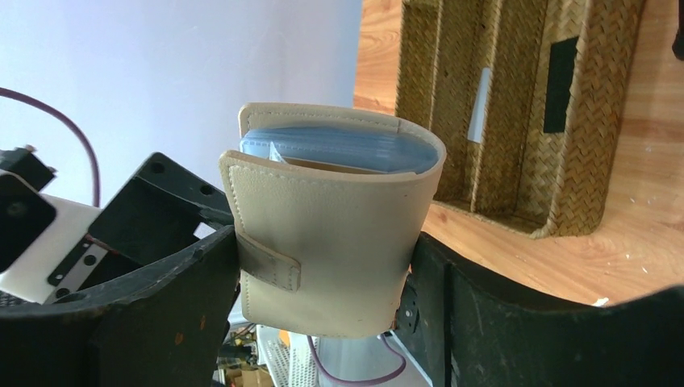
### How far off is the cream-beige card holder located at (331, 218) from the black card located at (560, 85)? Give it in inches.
12.5 inches

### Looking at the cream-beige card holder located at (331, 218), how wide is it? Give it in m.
0.068 meters

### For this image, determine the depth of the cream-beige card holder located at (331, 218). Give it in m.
0.107 meters

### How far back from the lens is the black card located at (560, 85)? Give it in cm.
31.9 centimeters

